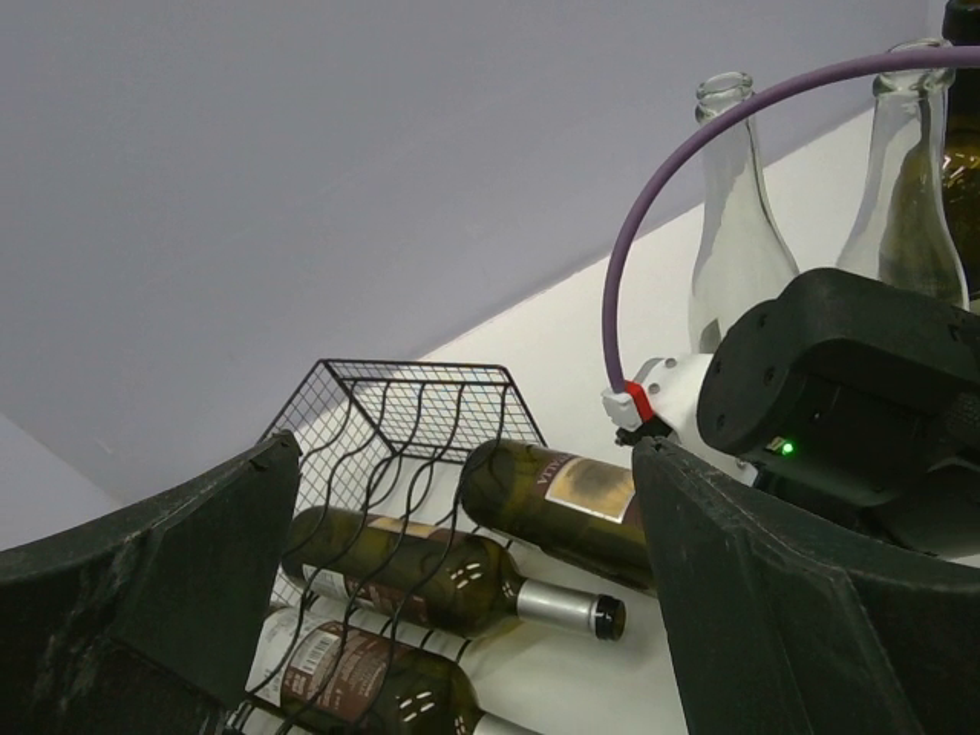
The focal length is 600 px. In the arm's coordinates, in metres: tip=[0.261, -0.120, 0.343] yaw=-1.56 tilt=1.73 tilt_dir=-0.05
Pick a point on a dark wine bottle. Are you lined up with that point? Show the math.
Dark wine bottle: pixel (567, 504)
Where the gripper would land if lowered vertically: below the image
Offset right in the image ≈ -0.020 m
Offset up in the image ≈ 0.148 m
Image right, in the arm's axes = (cos(yaw), sin(yaw)) = (cos(-1.56), sin(-1.56)) = (0.011, -1.000)
Image up, in the arm's axes = (-sin(yaw), cos(yaw)) = (1.000, 0.011)
Move = offset right · image right + offset up · image up = -0.020 · (0.011, -1.000) + 0.148 · (1.000, 0.011) = (0.148, 0.022) m
Goal = tip + move = (0.261, -0.120) + (0.148, 0.022) = (0.409, -0.098) m
Length of the move = √(0.148² + 0.022²) = 0.150 m
Lined up (within 0.02 m)? 0.150 ≥ 0.02, so no
